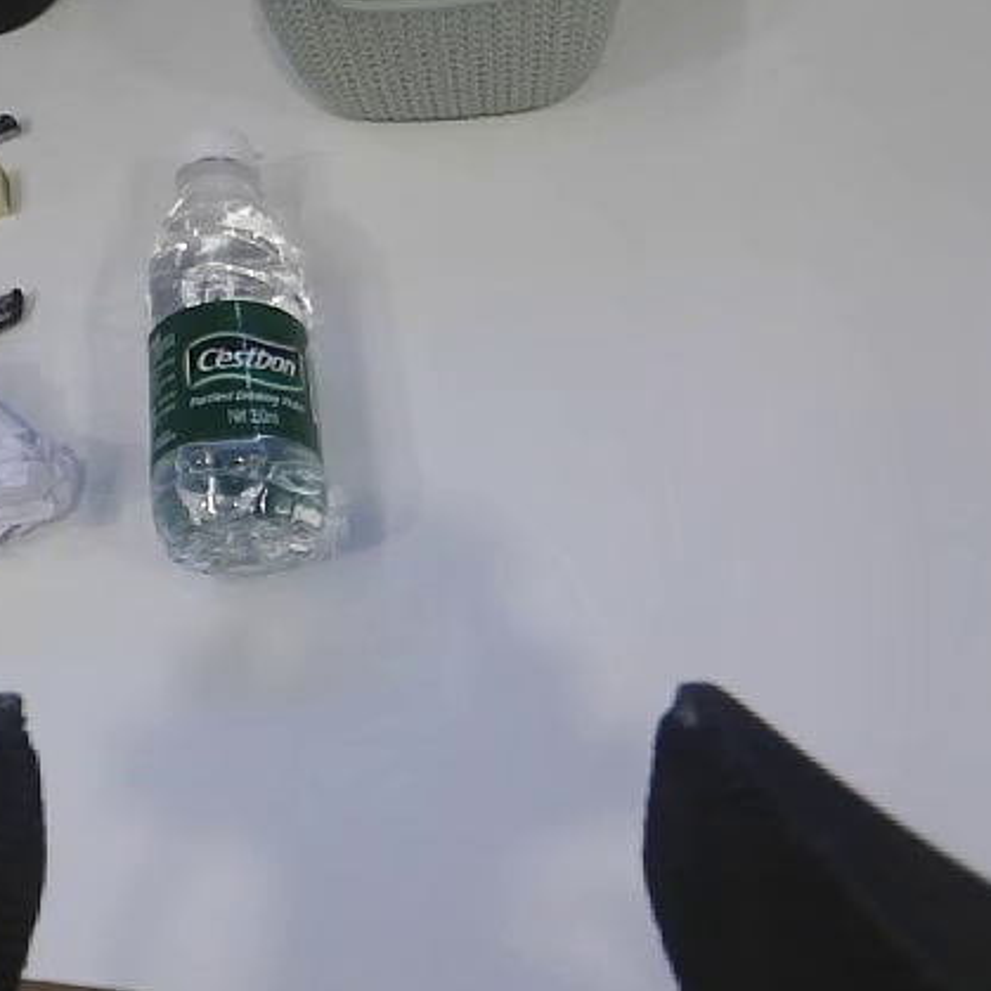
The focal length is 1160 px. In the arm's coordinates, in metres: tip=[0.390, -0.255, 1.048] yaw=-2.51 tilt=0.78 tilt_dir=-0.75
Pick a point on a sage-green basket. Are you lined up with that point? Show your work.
Sage-green basket: pixel (393, 36)
Where the gripper would land if lowered straight down: (475, 826)
Error right in the image: about -0.015 m
Error up in the image: about 0.279 m
Image right, in the arm's axes = (cos(yaw), sin(yaw)) = (cos(-2.51), sin(-2.51)) = (-0.807, -0.590)
Image up, in the arm's axes = (-sin(yaw), cos(yaw)) = (0.590, -0.807)
Move = error right * image right + error up * image up = -0.015 * (-0.807, -0.590) + 0.279 * (0.590, -0.807) = (0.177, -0.216) m
Target = tip + move = (0.390, -0.255) + (0.177, -0.216) = (0.567, -0.471) m
Length of the move = sqrt(0.177^2 + (-0.216)^2) = 0.279 m
Lined up (within 0.02 m)? 0.279 >= 0.02, so no
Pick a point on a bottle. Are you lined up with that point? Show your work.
Bottle: pixel (240, 481)
Where the gripper would land if lowered straight down: (475, 826)
Error right in the image: about -0.069 m
Error up in the image: about 0.107 m
Image right, in the arm's axes = (cos(yaw), sin(yaw)) = (cos(-2.51), sin(-2.51)) = (-0.807, -0.590)
Image up, in the arm's axes = (-sin(yaw), cos(yaw)) = (0.590, -0.807)
Move = error right * image right + error up * image up = -0.069 * (-0.807, -0.590) + 0.107 * (0.590, -0.807) = (0.119, -0.046) m
Target = tip + move = (0.390, -0.255) + (0.119, -0.046) = (0.509, -0.301) m
Length of the move = sqrt(0.119^2 + (-0.046)^2) = 0.128 m
Lined up (within 0.02 m)? 0.128 >= 0.02, so no
